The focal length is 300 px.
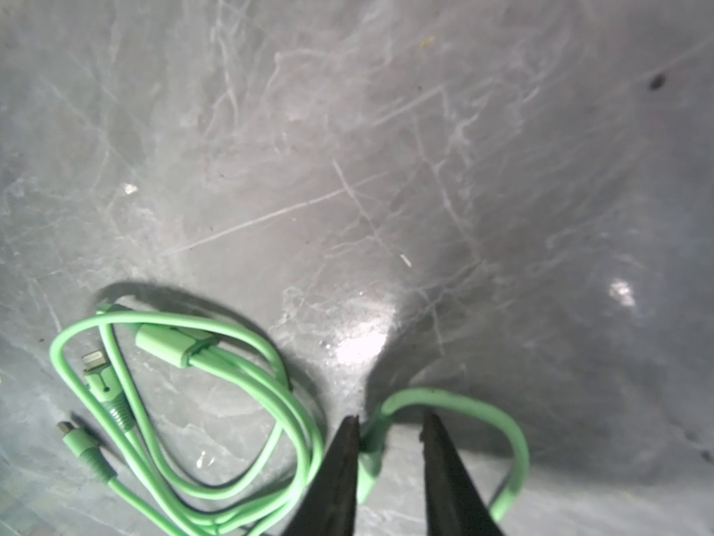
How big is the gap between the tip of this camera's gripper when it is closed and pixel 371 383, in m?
0.01

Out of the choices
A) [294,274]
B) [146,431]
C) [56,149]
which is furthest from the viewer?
[146,431]

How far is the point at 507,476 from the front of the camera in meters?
0.09

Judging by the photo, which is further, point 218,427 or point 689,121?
point 218,427

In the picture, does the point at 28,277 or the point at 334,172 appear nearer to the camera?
the point at 334,172

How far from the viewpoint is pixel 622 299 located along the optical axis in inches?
2.52

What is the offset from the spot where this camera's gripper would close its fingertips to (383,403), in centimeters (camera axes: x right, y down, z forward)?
(0.0, -0.8, 0.2)

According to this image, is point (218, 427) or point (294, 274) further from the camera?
point (218, 427)

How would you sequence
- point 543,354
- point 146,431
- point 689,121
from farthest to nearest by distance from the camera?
point 146,431 > point 543,354 > point 689,121

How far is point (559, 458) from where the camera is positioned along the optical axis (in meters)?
0.08

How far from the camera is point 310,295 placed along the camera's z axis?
9.6 cm

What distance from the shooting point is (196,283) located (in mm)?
112

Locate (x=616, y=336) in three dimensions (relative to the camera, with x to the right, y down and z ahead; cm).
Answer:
(6.2, 1.5, 6.7)

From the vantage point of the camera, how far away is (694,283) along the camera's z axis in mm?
58

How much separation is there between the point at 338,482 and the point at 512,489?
0.06 m

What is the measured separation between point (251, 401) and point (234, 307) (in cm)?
3.7

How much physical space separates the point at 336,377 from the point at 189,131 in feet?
0.28

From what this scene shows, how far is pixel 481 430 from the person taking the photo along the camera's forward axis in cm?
8.6

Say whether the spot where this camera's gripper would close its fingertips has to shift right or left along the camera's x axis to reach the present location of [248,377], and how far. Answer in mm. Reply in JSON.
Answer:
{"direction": "left", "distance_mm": 45}

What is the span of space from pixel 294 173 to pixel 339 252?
0.02m

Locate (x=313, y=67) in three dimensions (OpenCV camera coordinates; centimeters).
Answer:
(-1.0, -4.7, 7.5)

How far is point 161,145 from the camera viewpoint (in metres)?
0.10

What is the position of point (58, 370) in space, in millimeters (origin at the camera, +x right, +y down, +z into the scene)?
(-141, 45, 157)

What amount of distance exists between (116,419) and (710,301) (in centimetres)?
21.4

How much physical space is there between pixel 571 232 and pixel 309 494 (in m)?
0.08

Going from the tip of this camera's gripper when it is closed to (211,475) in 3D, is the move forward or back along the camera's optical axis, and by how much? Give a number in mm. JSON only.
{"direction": "forward", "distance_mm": 49}

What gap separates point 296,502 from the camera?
124 millimetres
